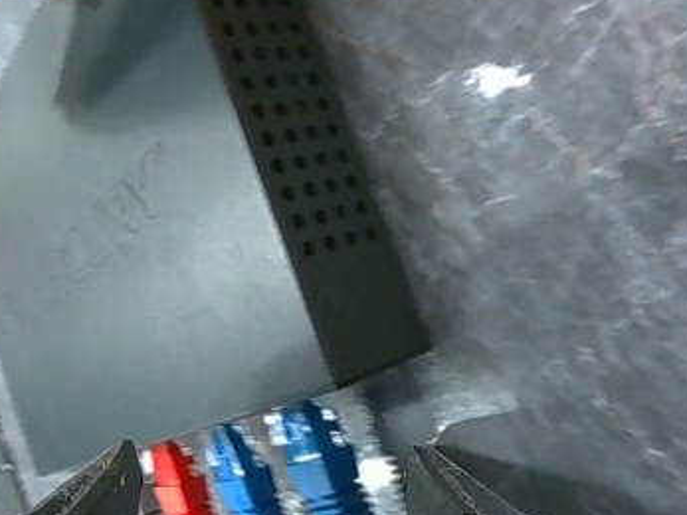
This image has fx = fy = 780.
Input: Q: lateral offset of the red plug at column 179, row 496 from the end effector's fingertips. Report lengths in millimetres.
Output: About 25 millimetres left.
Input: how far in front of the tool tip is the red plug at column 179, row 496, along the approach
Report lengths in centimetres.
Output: Approximately 2.4 centimetres.
